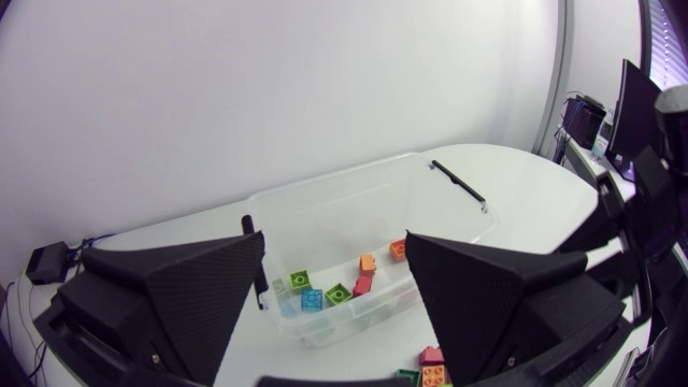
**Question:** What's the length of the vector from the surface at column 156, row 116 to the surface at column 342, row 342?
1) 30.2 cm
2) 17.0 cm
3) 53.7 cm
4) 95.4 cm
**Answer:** 3

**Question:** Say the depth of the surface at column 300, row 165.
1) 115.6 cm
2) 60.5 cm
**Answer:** 2

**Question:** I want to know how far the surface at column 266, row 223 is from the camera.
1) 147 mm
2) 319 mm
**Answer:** 2

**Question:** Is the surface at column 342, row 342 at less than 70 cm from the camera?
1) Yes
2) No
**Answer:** 1

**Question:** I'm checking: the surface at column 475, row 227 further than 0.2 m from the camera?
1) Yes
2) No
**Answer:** 1

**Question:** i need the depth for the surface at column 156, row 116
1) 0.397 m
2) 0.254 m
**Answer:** 1

